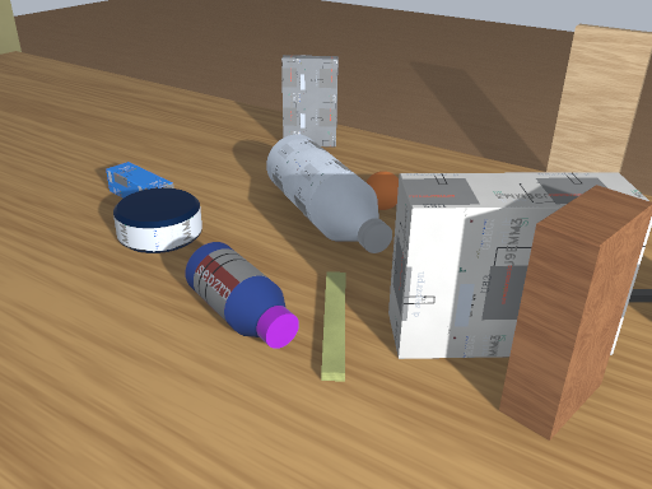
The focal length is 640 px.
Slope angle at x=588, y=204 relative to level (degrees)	0
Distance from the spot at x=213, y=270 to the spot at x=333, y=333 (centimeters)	10.9
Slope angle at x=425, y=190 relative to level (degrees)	0
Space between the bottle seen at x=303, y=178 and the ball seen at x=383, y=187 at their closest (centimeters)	1.6
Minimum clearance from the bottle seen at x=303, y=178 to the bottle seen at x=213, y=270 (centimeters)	9.7
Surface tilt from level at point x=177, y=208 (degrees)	0
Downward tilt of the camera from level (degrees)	30
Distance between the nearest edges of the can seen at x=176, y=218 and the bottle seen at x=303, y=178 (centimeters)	9.3
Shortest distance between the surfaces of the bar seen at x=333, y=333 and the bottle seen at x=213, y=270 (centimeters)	2.2
